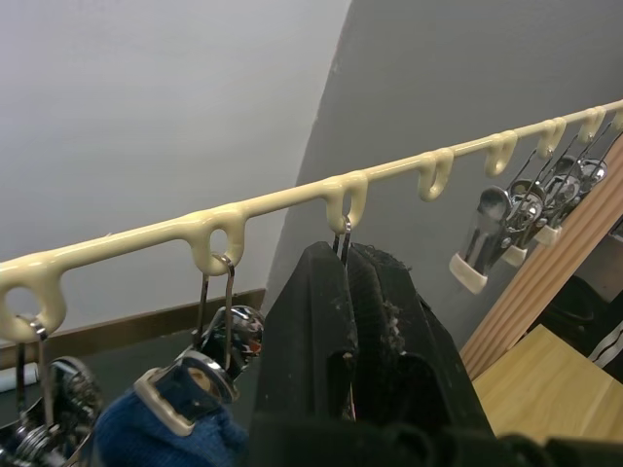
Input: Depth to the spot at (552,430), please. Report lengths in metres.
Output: Depth: 0.385 metres.
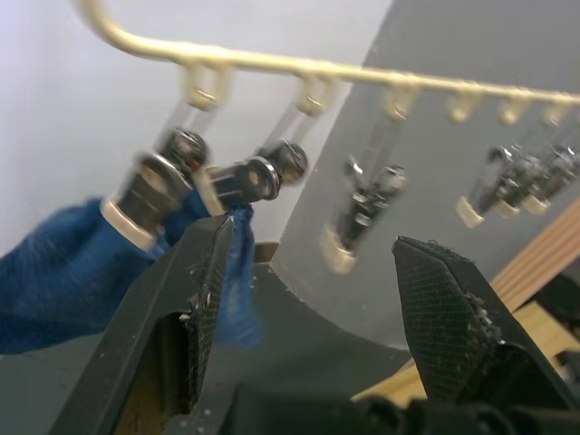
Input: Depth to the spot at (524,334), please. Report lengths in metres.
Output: Depth: 0.064 metres.
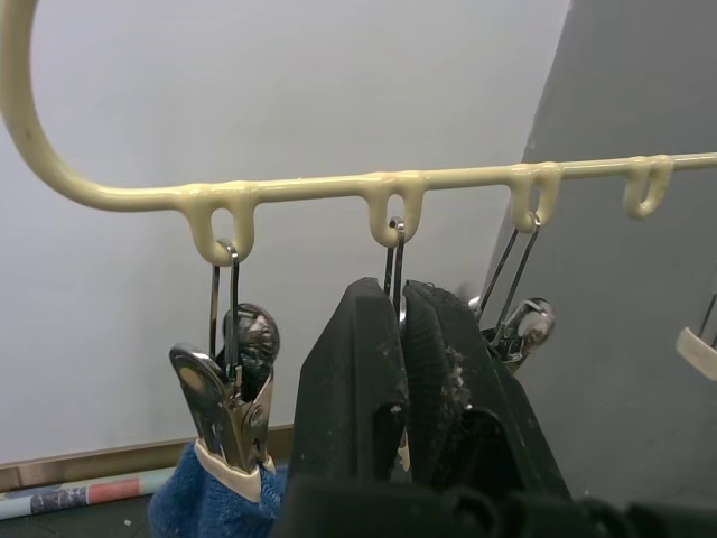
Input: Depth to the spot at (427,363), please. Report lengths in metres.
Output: Depth: 0.075 metres.
